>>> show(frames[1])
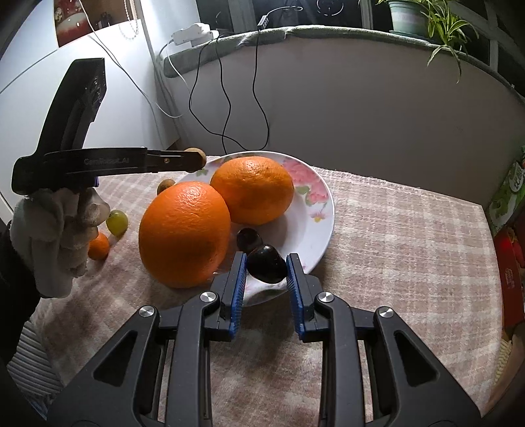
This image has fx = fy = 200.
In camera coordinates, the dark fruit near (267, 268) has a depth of 113 millimeters.
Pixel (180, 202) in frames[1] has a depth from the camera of 117 millimeters.
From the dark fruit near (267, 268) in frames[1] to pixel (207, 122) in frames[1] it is 586 millimeters.
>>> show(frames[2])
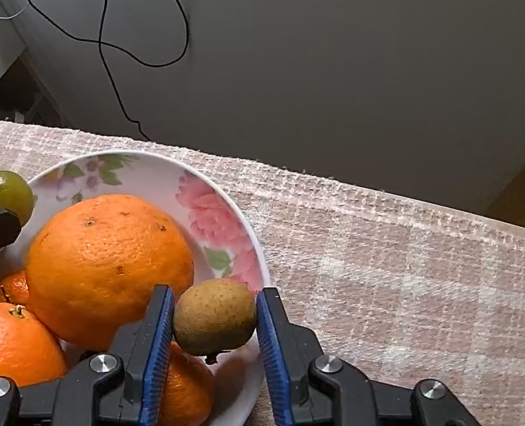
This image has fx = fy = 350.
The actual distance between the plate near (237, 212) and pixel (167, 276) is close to 46 millimeters.
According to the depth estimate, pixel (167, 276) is 128 millimeters from the camera.
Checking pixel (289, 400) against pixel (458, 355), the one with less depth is pixel (289, 400).
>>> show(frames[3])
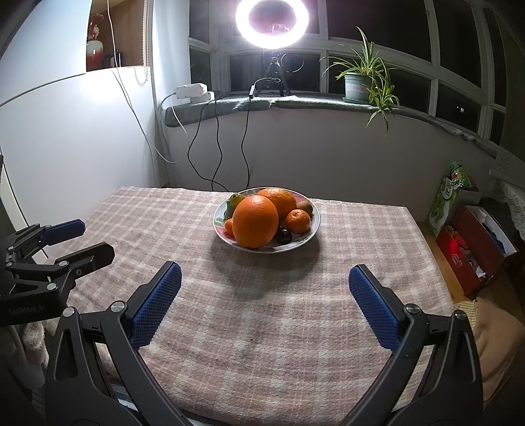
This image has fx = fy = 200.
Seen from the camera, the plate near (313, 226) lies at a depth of 313 millimeters.
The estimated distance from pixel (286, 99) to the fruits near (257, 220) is 494 millimeters.
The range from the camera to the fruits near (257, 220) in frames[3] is 257 millimeters.
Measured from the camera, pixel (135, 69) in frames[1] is 435 millimeters away.
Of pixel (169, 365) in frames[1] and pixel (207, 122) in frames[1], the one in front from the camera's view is pixel (169, 365) in frames[1].
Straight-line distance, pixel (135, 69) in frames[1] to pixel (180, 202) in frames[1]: 649 millimeters.
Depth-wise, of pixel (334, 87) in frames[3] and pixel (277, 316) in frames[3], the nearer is pixel (277, 316) in frames[3].
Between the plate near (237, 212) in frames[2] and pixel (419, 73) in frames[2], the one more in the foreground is the plate near (237, 212) in frames[2].
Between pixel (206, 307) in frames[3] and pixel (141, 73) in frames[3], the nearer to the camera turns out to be pixel (206, 307) in frames[3].
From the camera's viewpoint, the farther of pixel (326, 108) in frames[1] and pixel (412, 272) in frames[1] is pixel (326, 108) in frames[1].
